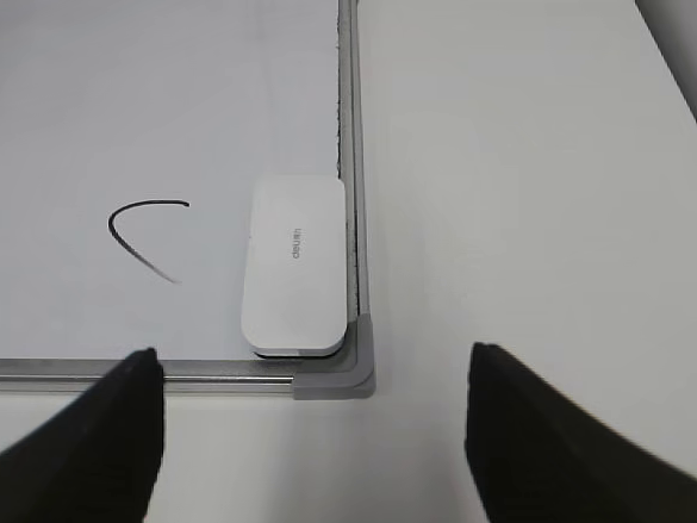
In which direction and by how much should the end effector translate sideways to align with the eraser at x=294, y=265? Answer: 0.007 m to the left.
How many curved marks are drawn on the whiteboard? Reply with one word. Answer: One
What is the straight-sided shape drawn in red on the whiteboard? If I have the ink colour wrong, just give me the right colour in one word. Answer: Black
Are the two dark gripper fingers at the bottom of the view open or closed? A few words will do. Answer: Open, spread apart
